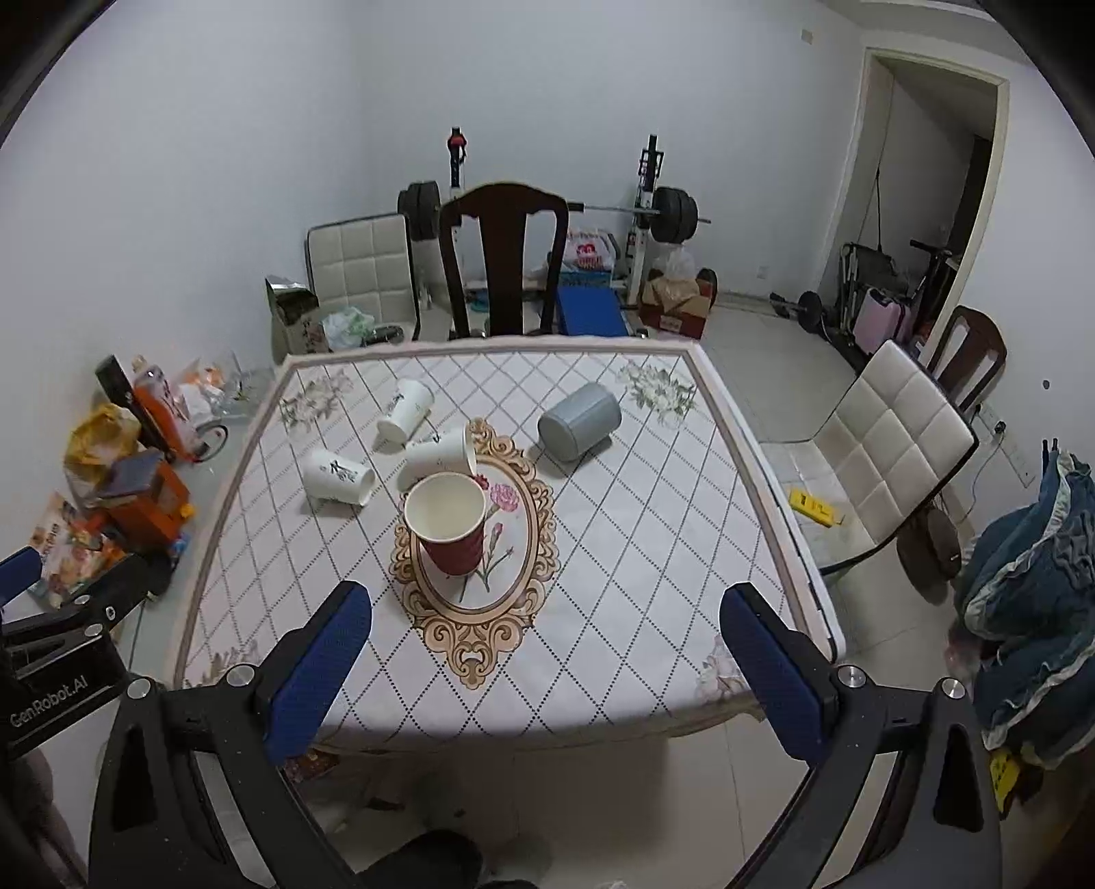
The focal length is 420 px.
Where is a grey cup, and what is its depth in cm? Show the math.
Location: (578, 431)
Edge pixels: (544, 447), (613, 396)
Span in the image = sqrt((613 - 544)**2 + (447 - 396)**2) = 86 px
Real span ~ 12.5 cm
Depth = focal length * real span / span in the image = 420 * 12.5 / 86 = 61.0 cm
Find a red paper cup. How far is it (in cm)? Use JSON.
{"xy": [448, 523], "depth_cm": 42.5}
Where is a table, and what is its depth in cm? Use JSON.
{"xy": [331, 559], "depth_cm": 49.5}
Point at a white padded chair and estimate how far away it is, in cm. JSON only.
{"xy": [883, 451], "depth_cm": 83.7}
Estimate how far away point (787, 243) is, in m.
2.28
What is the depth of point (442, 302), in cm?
234.1
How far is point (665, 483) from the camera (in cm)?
59.9
